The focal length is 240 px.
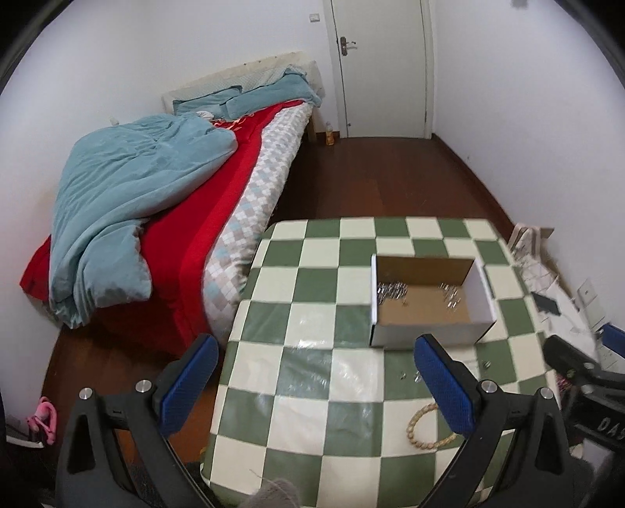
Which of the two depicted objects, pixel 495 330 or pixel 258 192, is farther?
pixel 258 192

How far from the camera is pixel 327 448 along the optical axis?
23.9 centimetres

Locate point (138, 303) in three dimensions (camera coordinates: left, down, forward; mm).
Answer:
(426, 91, 460)

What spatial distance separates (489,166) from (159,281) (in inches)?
66.92

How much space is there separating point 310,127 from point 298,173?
27.64 inches

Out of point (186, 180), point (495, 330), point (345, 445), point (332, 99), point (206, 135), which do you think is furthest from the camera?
point (332, 99)

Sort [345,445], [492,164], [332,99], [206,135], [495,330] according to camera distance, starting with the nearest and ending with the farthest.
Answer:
[345,445] → [495,330] → [206,135] → [492,164] → [332,99]

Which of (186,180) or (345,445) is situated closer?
(345,445)

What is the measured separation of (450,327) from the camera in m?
0.266

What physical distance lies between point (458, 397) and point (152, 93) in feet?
9.765

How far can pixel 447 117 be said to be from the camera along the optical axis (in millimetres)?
1512

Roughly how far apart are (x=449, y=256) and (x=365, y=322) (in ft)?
0.740

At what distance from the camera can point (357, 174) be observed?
1.547m

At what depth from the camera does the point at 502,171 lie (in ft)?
3.205

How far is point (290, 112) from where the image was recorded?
1.266 meters

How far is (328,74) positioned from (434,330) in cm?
219.2

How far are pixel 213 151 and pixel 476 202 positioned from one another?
1467 mm

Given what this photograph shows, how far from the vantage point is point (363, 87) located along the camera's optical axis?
5.487 ft

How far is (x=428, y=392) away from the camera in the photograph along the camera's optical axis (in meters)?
0.268

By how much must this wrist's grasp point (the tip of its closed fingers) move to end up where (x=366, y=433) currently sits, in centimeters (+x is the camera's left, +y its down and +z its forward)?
(-6.7, 18.0, 11.6)

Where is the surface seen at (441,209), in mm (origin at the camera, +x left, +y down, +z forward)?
(-721, -317, 1207)

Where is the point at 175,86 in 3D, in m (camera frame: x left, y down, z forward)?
(1.398, -1.796, 1.587)

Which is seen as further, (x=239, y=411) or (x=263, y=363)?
(x=263, y=363)

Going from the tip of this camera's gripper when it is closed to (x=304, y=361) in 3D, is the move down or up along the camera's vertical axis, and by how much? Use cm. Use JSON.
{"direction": "down", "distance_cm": 10.5}

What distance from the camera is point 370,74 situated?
5.113 ft

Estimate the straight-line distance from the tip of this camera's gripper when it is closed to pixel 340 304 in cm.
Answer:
26.1

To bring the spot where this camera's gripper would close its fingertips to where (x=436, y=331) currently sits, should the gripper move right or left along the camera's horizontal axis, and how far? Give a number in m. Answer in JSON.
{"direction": "right", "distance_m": 0.159}
